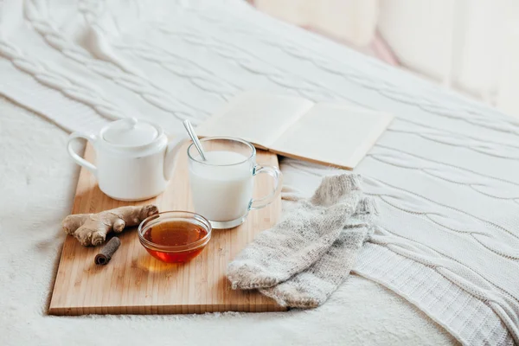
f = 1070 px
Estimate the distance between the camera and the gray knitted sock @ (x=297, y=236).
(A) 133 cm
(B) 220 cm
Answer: A
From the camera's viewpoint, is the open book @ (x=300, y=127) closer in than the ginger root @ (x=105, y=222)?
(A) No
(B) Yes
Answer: A
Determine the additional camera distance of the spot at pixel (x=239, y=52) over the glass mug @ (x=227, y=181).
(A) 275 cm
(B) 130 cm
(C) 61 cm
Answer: C
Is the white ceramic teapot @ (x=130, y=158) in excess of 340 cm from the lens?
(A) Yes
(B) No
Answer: B
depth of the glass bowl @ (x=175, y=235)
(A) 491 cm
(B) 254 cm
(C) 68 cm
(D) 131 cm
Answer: D
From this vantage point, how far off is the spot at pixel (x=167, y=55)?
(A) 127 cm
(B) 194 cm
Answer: B
